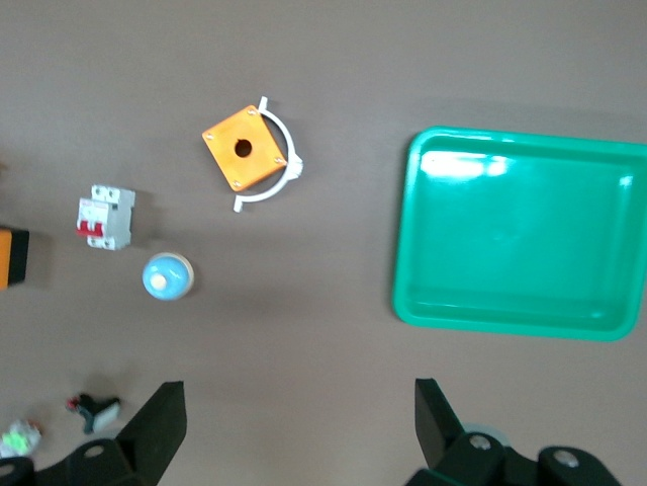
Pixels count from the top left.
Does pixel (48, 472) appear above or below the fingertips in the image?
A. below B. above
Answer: A
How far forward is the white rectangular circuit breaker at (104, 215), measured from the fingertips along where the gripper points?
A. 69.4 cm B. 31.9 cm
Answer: B
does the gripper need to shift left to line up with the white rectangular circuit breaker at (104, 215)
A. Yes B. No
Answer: A
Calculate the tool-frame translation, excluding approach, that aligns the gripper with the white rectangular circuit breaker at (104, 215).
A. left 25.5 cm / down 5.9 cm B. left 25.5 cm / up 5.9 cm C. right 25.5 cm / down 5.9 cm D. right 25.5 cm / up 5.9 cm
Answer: B
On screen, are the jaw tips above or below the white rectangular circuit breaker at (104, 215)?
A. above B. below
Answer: B
